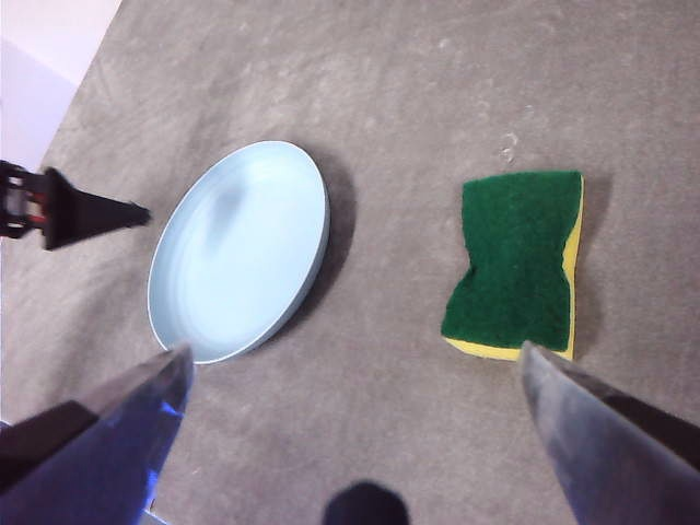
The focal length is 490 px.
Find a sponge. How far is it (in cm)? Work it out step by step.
Pixel: (514, 298)
Edge pixels: (506, 359), (518, 173)
Apparent size = √((518 - 506)² + (359 - 173)²) = 186 px
True size ≈ 10.3 cm
Depth = focal length × true size / apparent size = 490 × 10.3 / 186 = 27.1 cm
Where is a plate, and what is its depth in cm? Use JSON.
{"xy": [242, 245], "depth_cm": 43.7}
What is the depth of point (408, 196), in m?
0.362
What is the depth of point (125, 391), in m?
0.082
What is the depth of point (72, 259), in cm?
61.7
